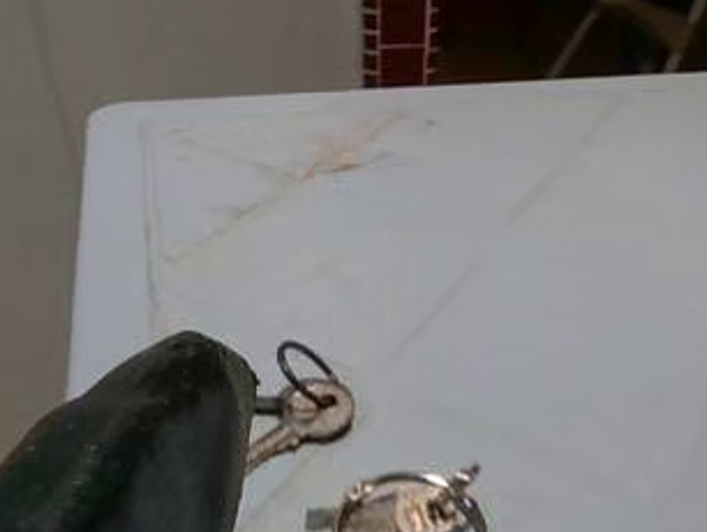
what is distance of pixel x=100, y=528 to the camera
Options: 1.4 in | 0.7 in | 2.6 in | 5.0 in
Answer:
2.6 in
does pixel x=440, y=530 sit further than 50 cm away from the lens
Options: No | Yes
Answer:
No
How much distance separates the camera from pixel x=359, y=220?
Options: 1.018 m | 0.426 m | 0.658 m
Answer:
0.426 m
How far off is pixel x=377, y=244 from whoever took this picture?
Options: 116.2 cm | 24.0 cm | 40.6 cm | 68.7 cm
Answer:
40.6 cm
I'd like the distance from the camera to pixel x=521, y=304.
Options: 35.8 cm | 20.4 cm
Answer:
35.8 cm
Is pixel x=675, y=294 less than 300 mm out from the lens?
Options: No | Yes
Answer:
No
